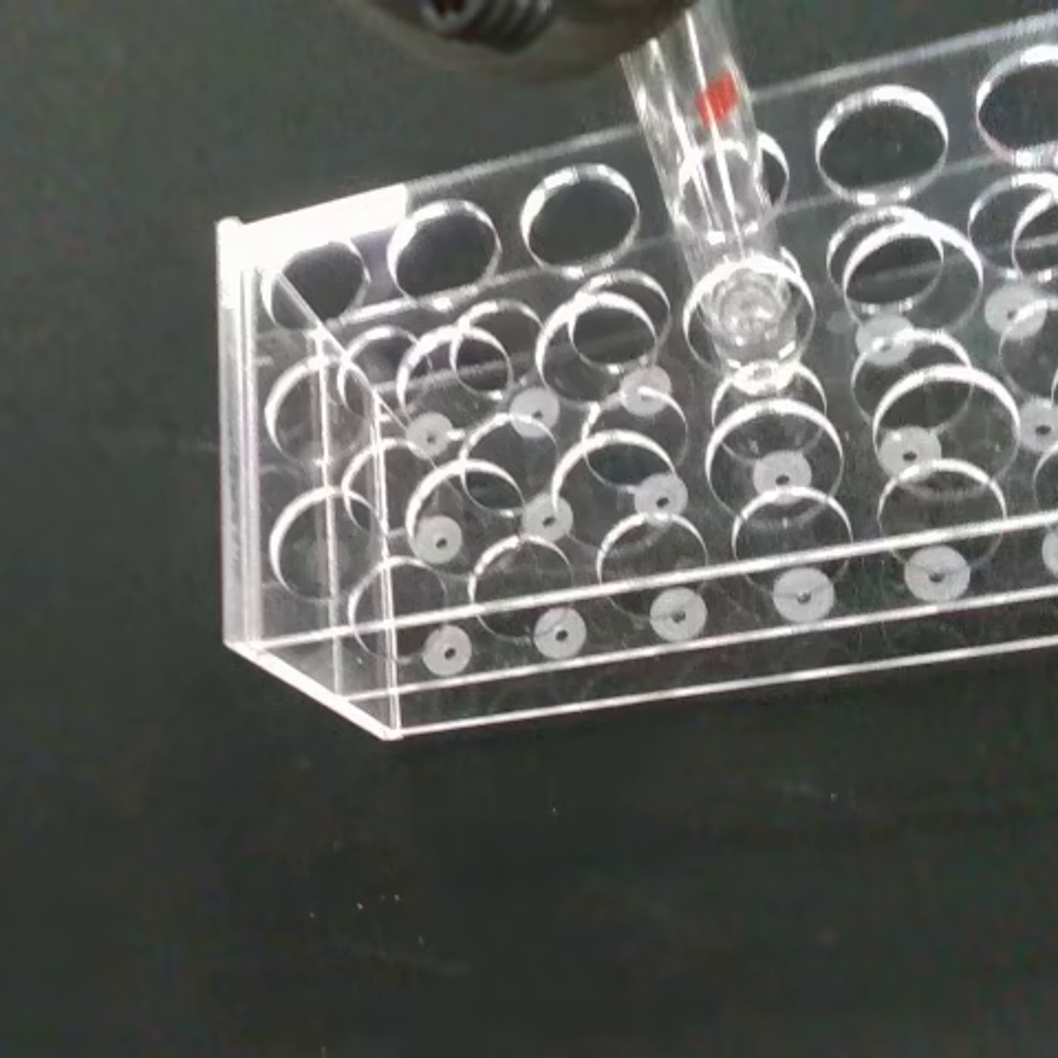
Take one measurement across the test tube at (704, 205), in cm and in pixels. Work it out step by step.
Physical span ≈ 1.4 cm
Endpoints: (671, 215), (764, 188)
Span in pixels = √((764 - 671)² + (215 - 188)²) = 97 px
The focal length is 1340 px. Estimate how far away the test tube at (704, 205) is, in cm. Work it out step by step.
Distance = focal length × physical span / span in pixels = 1340 × 1.4 / 97 = 19.3 cm
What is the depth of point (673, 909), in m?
0.250
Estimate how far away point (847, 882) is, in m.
0.242
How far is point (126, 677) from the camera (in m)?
0.302
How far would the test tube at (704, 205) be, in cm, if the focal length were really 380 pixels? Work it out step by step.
Distance = focal length × physical span / span in pixels = 380 × 1.4 / 97 = 5.5 cm
